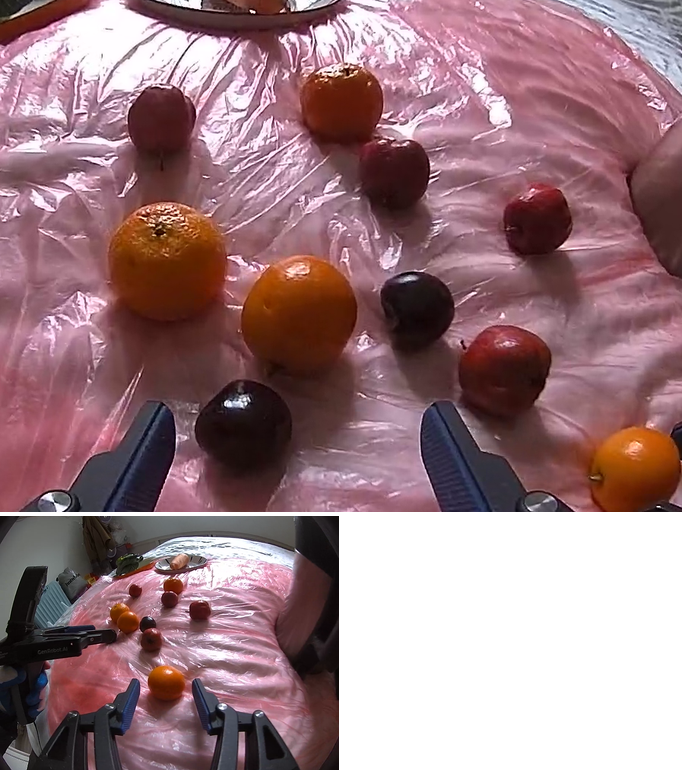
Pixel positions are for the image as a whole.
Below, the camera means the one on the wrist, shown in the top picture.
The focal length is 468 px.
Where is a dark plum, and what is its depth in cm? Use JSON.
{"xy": [243, 422], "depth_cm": 13.2}
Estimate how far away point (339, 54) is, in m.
0.278
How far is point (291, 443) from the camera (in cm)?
14.3
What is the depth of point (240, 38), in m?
0.280
